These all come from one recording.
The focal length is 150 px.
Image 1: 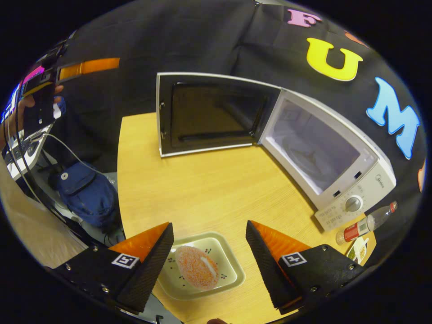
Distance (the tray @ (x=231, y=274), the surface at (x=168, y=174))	11.4 in
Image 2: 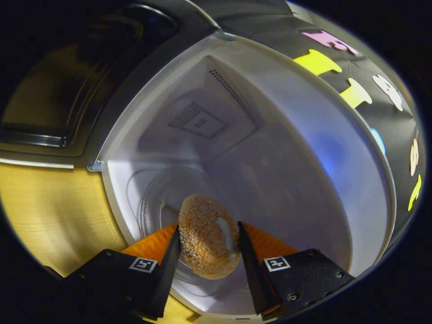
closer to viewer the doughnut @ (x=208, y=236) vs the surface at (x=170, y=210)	The doughnut @ (x=208, y=236)
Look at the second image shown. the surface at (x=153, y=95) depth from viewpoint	4.3 in
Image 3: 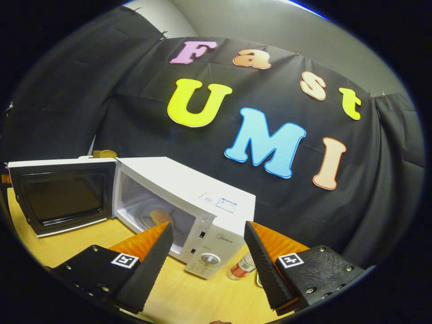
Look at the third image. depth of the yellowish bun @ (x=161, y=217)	16.6 in
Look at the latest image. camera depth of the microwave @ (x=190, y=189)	14.0 in
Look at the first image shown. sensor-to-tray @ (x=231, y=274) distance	7.3 in
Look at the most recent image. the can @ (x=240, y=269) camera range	10.7 in
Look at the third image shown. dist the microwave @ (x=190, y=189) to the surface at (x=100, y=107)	38.7 in
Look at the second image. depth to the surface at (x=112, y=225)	5.2 in
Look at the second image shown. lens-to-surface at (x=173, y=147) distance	8.3 in
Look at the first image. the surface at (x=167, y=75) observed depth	8.6 in
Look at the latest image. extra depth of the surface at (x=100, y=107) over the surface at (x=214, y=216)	17.8 in
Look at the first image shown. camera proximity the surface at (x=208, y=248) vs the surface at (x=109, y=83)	The surface at (x=208, y=248)
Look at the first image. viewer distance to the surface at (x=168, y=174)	13.5 in
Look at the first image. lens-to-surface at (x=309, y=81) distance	21.6 in
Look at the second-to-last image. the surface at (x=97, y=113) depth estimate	3.8 in
